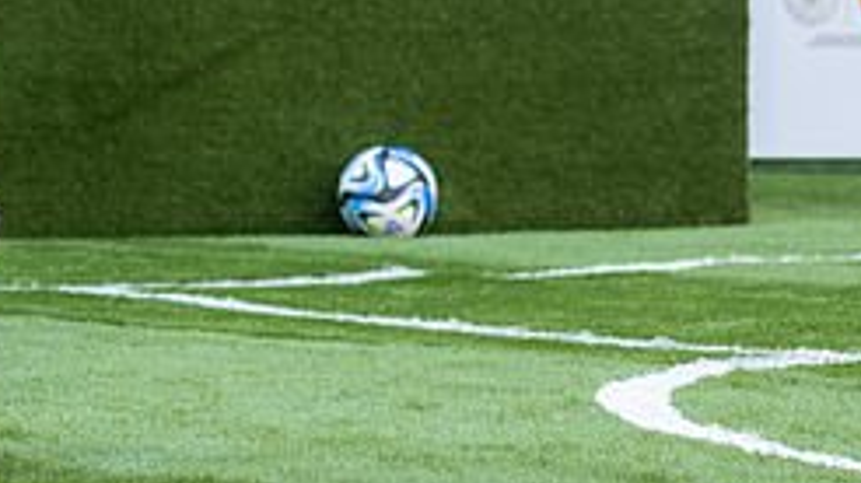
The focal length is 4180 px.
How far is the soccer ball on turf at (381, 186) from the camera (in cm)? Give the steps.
Endpoints: (336, 191), (438, 191)
True size ≈ 24.7 cm
Apparent size = 438 − 336 = 102 px
Distance from the camera = focal length × true size / apparent size = 4180 × 24.7 / 102 = 1012.2 cm
